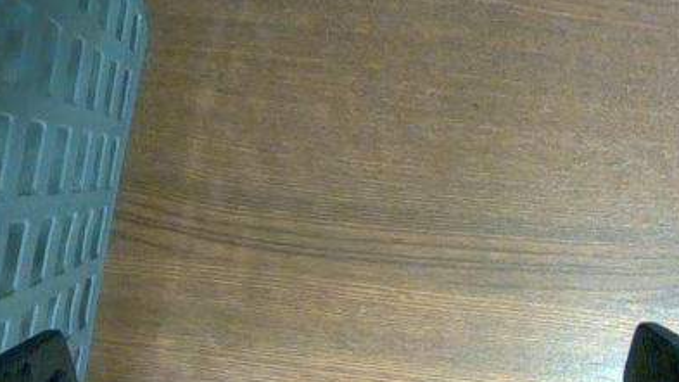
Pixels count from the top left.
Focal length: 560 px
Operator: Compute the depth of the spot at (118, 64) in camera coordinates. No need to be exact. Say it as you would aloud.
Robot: thirty-one centimetres
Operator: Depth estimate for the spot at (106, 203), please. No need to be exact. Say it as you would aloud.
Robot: thirty-three centimetres
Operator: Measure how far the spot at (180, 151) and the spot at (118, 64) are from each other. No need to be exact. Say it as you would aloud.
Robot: six centimetres
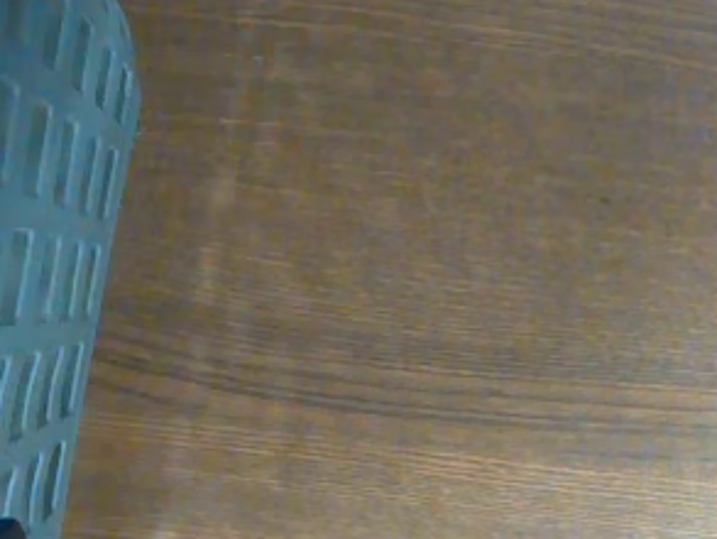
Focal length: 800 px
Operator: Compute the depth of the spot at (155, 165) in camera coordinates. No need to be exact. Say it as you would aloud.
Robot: thirty-six centimetres
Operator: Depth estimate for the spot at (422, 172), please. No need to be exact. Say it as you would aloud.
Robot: thirty-five centimetres
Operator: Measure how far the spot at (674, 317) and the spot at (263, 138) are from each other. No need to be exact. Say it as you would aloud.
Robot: nineteen centimetres
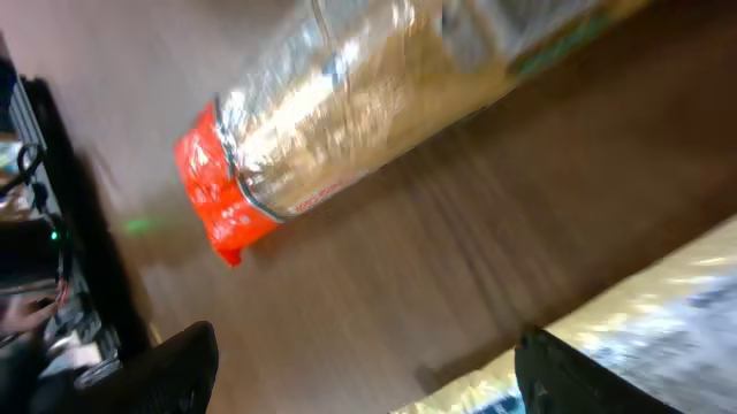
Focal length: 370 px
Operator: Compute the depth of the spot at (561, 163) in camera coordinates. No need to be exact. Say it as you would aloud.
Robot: fourteen centimetres
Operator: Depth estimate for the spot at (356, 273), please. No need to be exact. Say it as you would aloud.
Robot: twenty-one centimetres
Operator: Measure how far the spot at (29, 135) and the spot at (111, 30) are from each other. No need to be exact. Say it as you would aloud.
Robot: eighteen centimetres
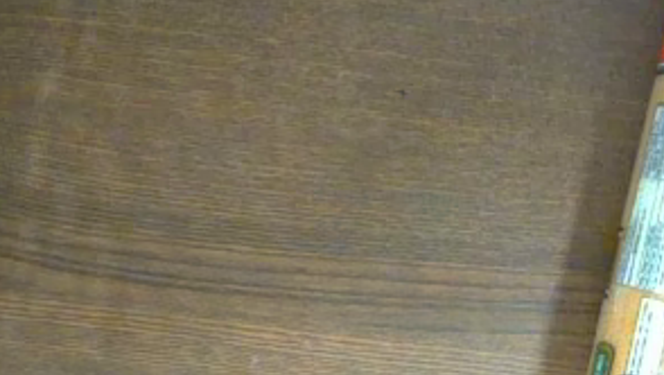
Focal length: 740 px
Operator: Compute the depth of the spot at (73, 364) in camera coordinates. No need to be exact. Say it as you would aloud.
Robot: thirty-three centimetres
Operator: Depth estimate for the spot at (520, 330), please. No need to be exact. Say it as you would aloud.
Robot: thirty-six centimetres
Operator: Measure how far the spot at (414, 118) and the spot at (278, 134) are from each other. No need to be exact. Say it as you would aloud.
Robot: six centimetres
